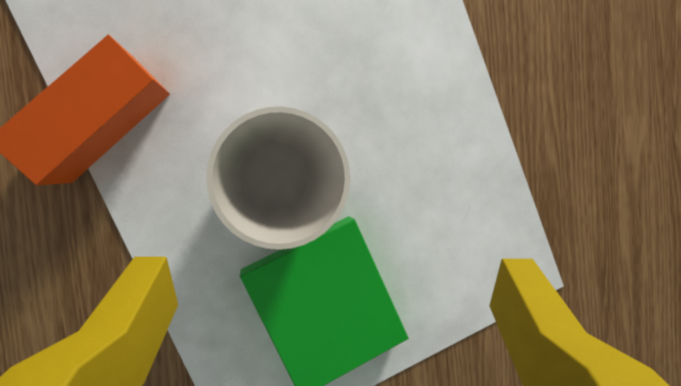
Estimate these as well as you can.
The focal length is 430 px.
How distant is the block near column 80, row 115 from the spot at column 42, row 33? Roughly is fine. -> about 82 mm
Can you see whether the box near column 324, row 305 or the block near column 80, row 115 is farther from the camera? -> the box
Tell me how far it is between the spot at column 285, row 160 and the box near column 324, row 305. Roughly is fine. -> about 102 mm
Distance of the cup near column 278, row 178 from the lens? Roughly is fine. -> about 295 mm
